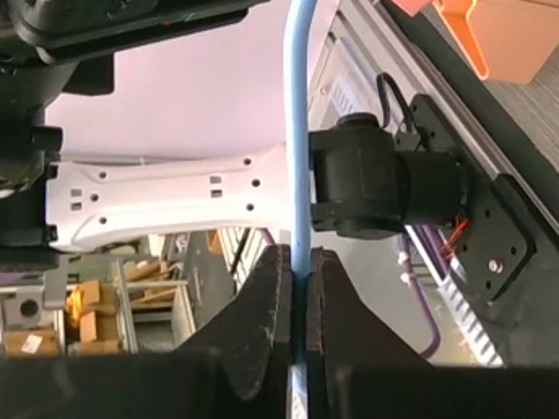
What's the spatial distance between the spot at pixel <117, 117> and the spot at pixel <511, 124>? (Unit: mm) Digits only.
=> 478
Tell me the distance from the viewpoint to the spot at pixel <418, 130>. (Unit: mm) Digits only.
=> 583
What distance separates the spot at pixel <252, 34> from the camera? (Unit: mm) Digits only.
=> 756
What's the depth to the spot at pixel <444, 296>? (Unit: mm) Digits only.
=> 559
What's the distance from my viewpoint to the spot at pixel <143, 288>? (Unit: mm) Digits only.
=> 4309
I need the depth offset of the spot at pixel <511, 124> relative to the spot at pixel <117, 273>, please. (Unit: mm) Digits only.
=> -3825
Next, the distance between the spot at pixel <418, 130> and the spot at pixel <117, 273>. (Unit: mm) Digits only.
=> 3951
